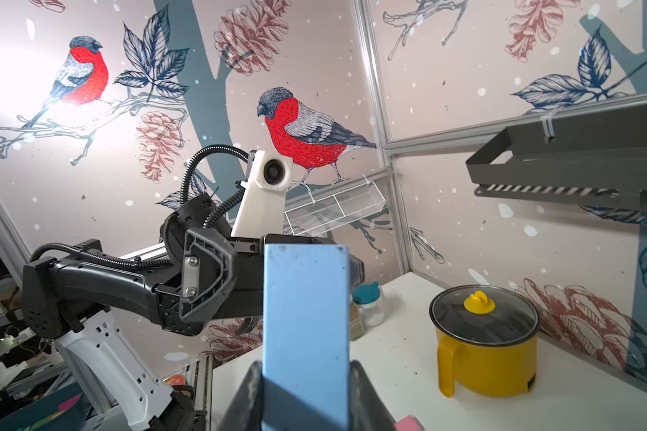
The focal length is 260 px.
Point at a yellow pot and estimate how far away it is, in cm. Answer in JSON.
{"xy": [486, 320], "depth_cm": 45.7}
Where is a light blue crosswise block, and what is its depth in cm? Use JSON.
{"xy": [306, 270], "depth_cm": 8.8}
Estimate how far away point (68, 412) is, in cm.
65.7
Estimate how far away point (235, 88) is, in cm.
70.8
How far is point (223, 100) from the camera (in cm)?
70.5
